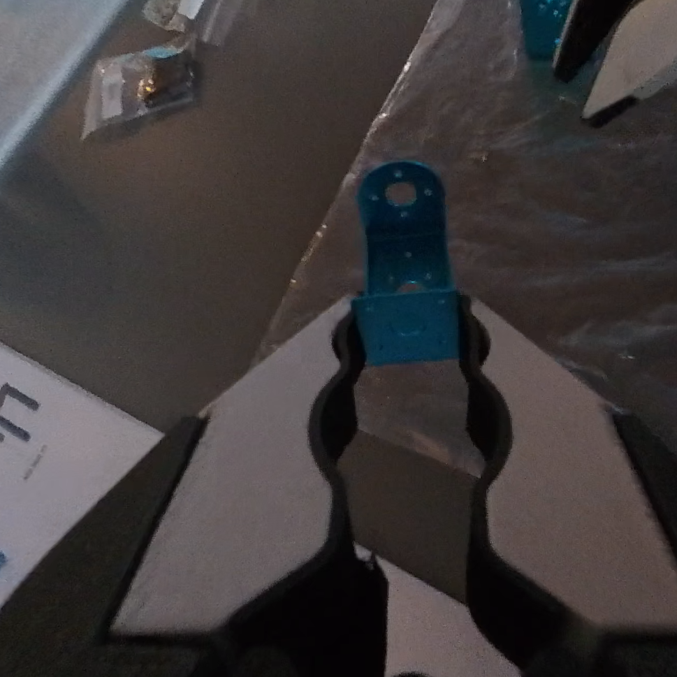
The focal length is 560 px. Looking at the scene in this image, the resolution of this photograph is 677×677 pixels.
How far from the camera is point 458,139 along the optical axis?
0.669 feet

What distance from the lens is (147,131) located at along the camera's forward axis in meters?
0.27

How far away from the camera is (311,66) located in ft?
0.81

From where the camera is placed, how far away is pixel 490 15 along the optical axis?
21.8cm

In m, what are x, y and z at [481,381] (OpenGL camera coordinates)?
(0.027, -0.008, -0.102)

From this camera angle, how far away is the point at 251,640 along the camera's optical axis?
6.5cm

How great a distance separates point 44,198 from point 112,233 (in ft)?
0.16

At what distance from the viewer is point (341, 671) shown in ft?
0.51

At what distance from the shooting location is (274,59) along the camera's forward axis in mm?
256

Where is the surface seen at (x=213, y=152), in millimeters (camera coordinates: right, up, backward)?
(-50, 78, -251)

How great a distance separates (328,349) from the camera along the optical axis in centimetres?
11.3

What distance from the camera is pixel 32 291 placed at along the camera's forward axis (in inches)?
10.36

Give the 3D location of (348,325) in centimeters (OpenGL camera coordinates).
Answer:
(0.3, 0.3, -12.1)
